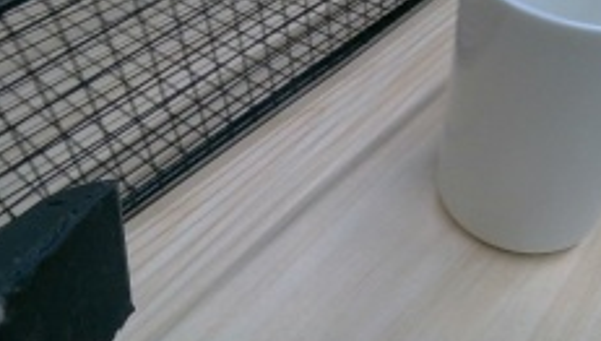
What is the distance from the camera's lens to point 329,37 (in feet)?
0.987

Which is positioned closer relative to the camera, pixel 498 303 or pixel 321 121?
pixel 498 303

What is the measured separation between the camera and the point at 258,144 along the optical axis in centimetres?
25.4

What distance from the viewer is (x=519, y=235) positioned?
19.4 centimetres

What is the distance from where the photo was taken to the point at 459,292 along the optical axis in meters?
0.197

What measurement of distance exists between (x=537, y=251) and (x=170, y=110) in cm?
17.1

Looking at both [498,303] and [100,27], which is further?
[100,27]

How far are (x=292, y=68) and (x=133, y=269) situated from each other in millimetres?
128

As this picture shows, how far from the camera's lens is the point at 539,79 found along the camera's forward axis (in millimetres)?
146

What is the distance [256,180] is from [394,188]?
5.8cm

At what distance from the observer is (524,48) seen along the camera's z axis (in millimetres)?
142

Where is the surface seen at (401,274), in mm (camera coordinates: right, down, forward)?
(37, 38, 203)

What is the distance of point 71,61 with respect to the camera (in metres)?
0.299

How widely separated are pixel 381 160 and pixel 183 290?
0.321 feet

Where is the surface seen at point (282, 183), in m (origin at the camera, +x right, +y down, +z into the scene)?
(-0.007, 0.005, 0.237)

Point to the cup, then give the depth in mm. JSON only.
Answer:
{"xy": [576, 74], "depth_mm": 139}

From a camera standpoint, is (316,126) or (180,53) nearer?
(316,126)

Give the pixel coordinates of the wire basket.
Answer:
(102, 48)

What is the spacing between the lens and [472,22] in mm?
157
